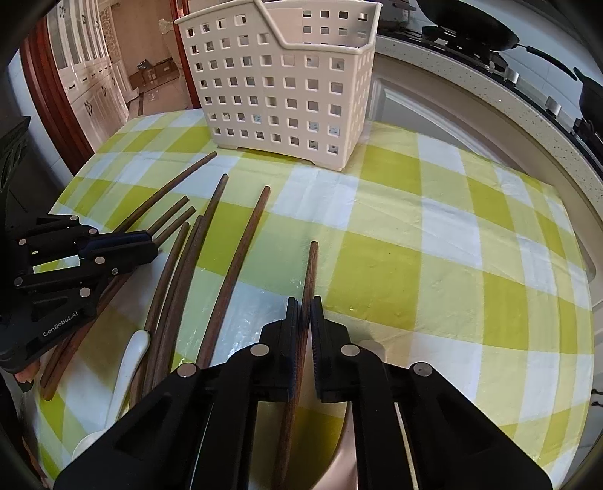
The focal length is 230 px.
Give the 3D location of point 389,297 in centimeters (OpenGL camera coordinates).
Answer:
(5.2, -2.9, -13.3)

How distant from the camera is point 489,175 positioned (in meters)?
0.20

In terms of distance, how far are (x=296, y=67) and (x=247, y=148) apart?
11.0 centimetres

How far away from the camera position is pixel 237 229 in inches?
6.39

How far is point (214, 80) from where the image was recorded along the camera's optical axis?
0.15m

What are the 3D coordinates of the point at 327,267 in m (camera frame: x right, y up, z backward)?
(0.015, -0.011, -0.145)

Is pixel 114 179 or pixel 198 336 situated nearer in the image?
pixel 198 336

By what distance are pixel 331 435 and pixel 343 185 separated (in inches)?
6.92

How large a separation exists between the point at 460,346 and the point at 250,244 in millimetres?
156

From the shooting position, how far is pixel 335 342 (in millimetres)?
86

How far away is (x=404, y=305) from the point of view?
0.13 meters

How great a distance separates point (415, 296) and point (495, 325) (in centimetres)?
7.2

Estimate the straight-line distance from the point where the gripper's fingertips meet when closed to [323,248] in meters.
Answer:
0.04

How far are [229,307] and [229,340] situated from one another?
20 millimetres

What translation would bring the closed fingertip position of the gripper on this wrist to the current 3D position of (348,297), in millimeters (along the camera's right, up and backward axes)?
(25, 8, -5)

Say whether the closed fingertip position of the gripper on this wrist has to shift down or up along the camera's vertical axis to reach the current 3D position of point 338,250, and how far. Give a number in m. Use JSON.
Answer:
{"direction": "up", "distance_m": 0.036}

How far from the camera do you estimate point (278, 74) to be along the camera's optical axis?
12.9 cm

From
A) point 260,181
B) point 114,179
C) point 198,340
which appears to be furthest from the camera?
point 114,179

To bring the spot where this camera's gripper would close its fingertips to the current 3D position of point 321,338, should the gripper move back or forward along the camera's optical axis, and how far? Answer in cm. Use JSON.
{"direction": "back", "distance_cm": 4.2}

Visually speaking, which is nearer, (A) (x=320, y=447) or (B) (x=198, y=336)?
(A) (x=320, y=447)

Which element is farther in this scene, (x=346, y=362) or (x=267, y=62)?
(x=267, y=62)

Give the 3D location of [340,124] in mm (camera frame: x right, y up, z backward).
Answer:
(27, 91, -150)

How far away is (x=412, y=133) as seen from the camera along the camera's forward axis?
0.23 m

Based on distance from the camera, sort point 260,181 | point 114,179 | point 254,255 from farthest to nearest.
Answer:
point 114,179, point 260,181, point 254,255

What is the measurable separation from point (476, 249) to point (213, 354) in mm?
201

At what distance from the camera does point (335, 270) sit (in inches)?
5.66

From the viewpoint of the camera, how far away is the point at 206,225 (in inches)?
6.42
